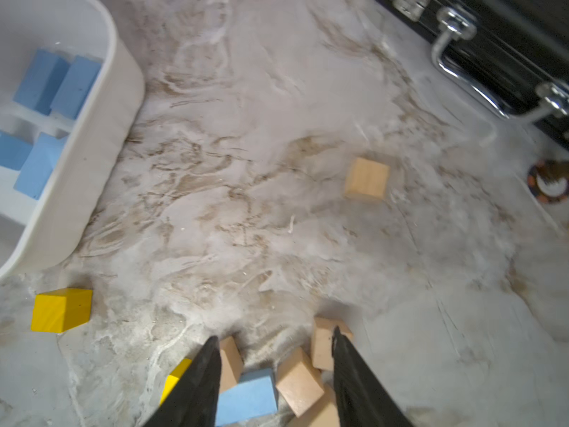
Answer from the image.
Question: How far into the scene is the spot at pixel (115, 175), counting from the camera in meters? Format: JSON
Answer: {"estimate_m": 0.249}

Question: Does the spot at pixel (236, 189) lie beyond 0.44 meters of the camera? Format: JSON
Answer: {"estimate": false}

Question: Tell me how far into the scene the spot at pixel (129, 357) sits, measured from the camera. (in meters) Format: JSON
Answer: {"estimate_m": 0.228}

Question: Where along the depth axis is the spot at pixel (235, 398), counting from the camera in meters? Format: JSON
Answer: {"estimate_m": 0.208}

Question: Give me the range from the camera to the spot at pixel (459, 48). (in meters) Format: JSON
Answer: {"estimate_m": 0.234}

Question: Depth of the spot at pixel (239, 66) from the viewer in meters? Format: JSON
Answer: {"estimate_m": 0.259}

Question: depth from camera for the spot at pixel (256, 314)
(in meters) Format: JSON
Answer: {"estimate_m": 0.230}

